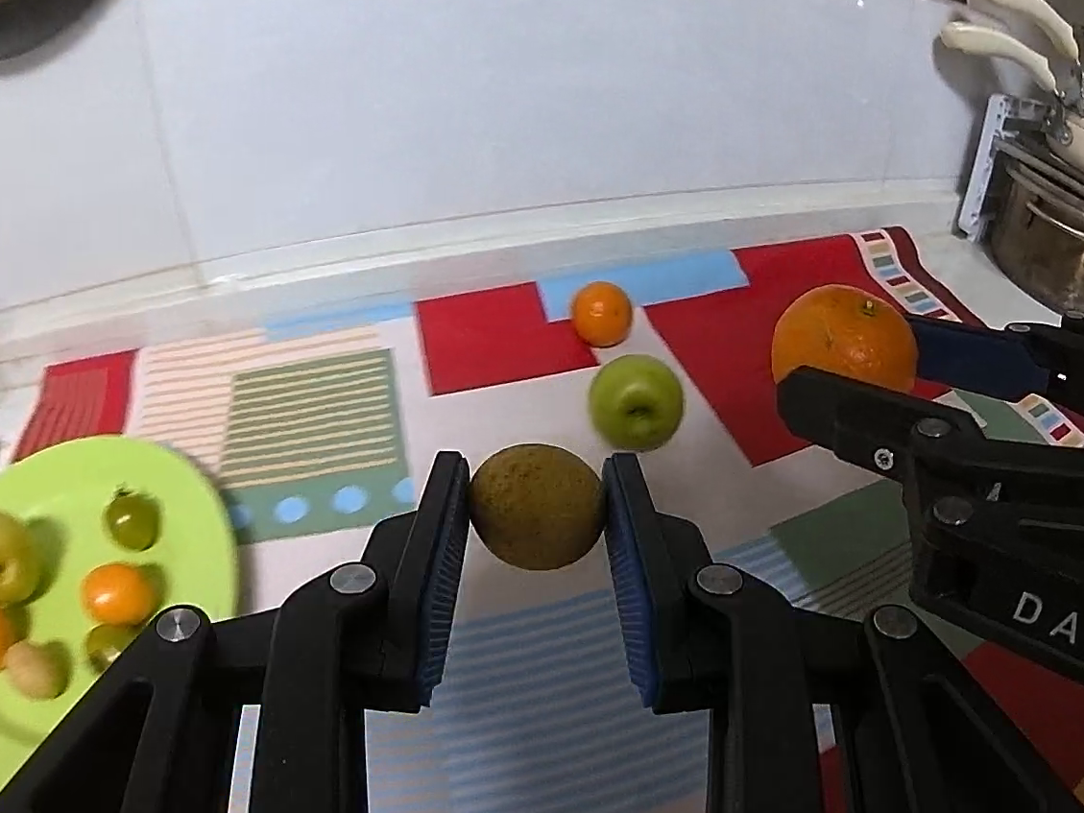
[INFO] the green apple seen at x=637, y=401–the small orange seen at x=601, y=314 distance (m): 0.090
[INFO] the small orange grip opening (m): 0.039
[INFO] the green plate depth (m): 0.249
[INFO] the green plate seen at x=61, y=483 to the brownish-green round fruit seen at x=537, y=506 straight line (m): 0.314
